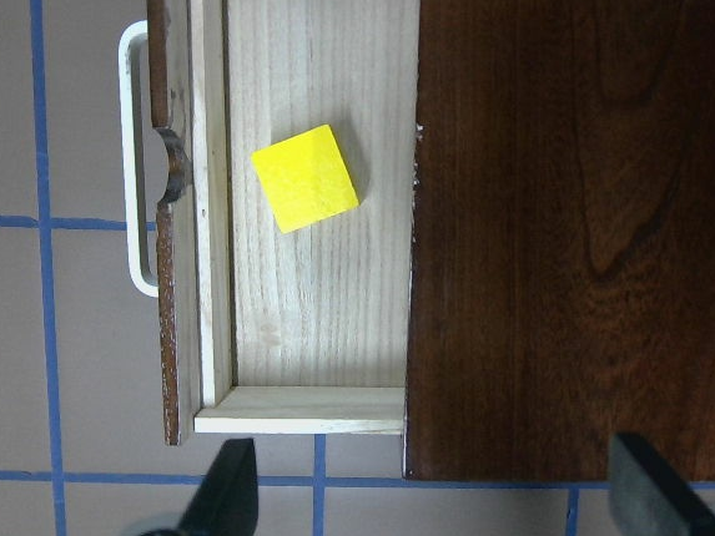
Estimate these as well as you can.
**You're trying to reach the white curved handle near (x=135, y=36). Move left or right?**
Left.

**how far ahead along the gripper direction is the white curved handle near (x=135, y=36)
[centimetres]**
About 19.7 centimetres.

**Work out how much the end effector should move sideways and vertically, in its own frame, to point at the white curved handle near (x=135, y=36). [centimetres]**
16.0 centimetres left and 15.7 centimetres up.

